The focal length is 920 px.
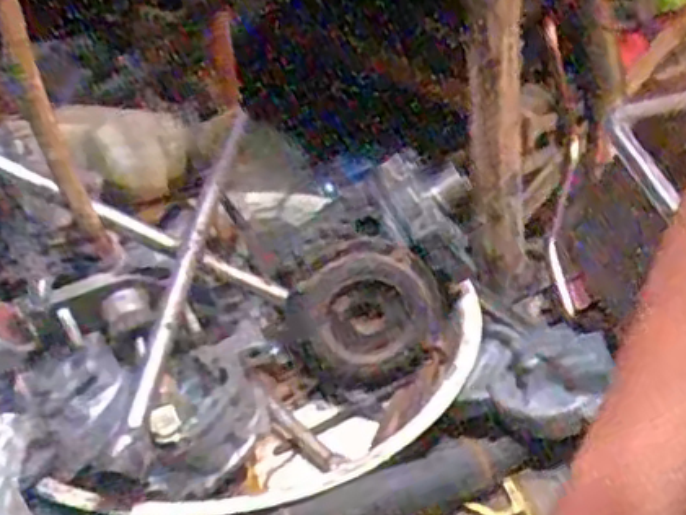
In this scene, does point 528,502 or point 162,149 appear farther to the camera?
point 162,149

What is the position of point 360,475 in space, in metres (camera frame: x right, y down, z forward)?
(0.012, 0.139, 0.597)

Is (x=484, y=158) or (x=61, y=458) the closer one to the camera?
(x=61, y=458)

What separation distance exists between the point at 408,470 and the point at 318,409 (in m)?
0.128

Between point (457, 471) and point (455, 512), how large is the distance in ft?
0.089

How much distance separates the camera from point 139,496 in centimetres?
60.8

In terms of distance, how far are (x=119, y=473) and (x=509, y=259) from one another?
359 millimetres

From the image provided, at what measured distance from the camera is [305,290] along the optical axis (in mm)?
700

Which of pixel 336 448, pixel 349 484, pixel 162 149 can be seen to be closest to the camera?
pixel 349 484

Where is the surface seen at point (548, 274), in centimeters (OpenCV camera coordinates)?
(18.7, 1.6, 82.9)

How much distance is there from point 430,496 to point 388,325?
0.499 feet

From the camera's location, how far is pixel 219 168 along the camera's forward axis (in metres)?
0.782

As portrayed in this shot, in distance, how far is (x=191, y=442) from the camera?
0.627m

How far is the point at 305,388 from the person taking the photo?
71.6 cm

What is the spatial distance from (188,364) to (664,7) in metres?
0.542

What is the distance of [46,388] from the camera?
2.042 feet

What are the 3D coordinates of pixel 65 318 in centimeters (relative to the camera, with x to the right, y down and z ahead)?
(-17.5, 3.9, 63.2)

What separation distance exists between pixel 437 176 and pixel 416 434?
22.4cm

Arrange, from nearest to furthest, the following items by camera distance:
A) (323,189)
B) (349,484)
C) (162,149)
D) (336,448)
1. (349,484)
2. (336,448)
3. (162,149)
4. (323,189)

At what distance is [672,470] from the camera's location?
0.333 metres

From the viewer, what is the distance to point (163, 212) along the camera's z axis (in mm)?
769

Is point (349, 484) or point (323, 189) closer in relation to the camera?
point (349, 484)

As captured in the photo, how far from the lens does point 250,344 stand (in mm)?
673
